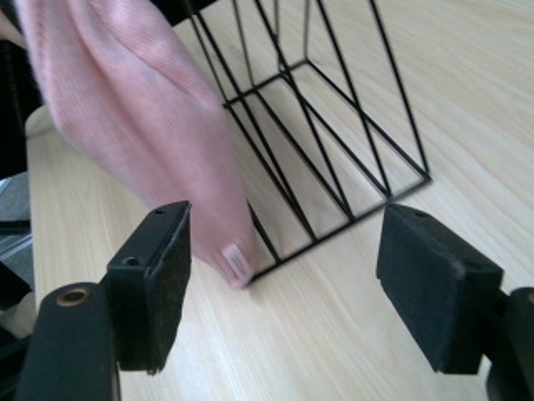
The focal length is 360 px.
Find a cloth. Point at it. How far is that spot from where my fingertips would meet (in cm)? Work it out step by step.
Where the fingertips would meet: pixel (278, 228), depth ≈ 11.2 cm
Cloth: pixel (129, 107), depth ≈ 16.9 cm
Ahead = object depth - fingertip depth = 16.9 - 11.2 = 5.7 cm
Right of the fingertips ≈ -6.5 cm
Down from the fingertips ≈ -5.2 cm
Straight-line distance = sqrt(ahead^2 + right^2 + down^2) = sqrt(5.7^2 + (-6.5)^2 + (-5.2)^2) = 10.1 cm
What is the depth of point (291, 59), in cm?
37.8
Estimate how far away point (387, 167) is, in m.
0.275
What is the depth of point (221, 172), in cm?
19.9
